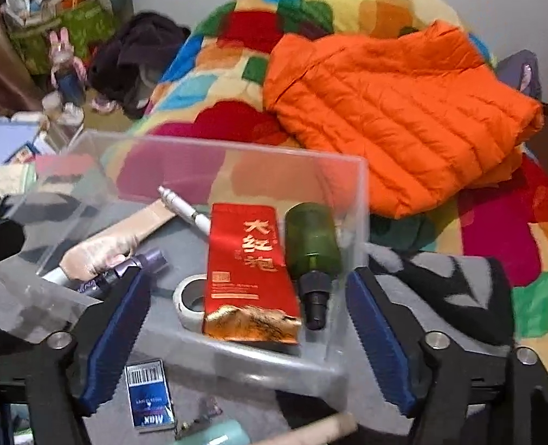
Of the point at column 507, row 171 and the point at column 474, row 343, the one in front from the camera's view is the point at column 474, row 343.
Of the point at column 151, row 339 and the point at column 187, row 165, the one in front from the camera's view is the point at column 151, row 339.
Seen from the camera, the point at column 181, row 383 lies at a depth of 7.8 inches.
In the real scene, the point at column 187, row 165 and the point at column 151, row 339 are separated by 6.0 inches, point to point.
